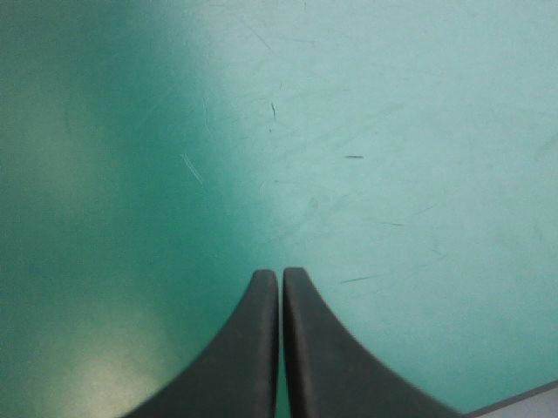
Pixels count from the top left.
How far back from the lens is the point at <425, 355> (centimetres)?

Maybe 19.3cm.

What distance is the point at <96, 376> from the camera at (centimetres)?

The camera is 19.9cm from the point at <96, 376>.

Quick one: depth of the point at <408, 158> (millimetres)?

The depth is 219mm.

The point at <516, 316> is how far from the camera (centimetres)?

19.6cm, roughly.

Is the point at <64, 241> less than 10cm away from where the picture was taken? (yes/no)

no

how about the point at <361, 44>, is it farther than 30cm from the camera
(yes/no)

no

